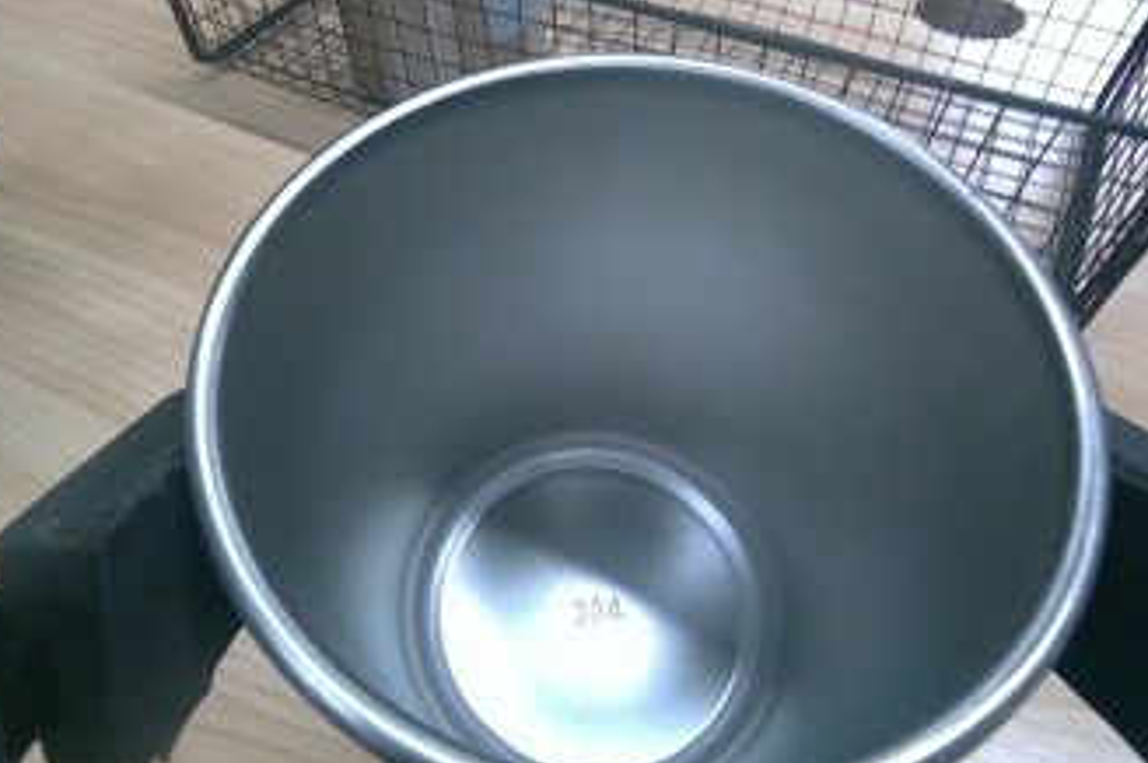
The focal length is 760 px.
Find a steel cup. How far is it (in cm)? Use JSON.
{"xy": [631, 414], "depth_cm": 11.6}
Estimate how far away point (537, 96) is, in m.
0.089
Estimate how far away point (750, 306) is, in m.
0.098
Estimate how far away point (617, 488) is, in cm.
11.8
